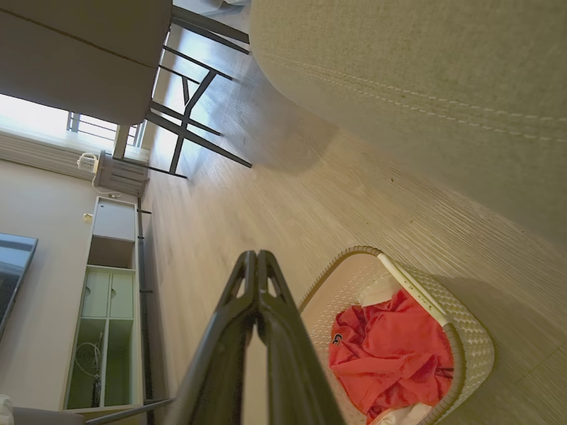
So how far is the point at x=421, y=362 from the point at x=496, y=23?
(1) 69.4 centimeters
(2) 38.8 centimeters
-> 2
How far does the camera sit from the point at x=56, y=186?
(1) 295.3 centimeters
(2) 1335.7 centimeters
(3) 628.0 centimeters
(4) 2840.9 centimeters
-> 1
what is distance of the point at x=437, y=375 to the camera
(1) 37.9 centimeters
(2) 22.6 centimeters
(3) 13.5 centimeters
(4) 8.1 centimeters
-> 1
